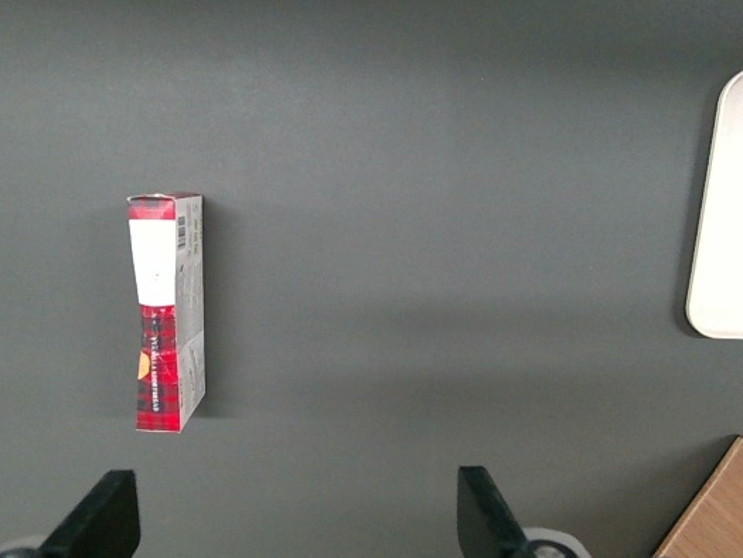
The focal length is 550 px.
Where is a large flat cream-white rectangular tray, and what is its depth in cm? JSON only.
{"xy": [740, 206], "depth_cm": 52.6}
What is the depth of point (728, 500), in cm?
55.2
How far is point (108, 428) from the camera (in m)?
0.566
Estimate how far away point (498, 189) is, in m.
0.522
